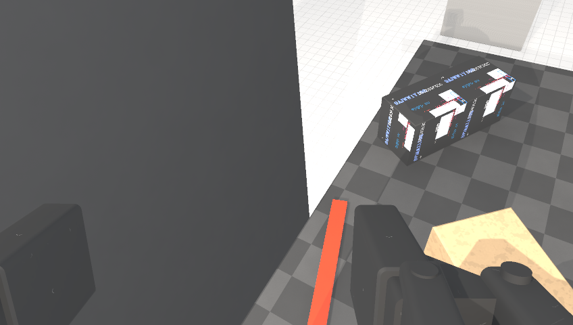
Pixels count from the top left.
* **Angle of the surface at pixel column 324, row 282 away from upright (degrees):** 90
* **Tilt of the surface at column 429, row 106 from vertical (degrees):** 90
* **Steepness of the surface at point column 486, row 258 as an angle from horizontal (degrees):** 0
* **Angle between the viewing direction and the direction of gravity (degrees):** 42
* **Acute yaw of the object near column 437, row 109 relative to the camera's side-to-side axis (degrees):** 27
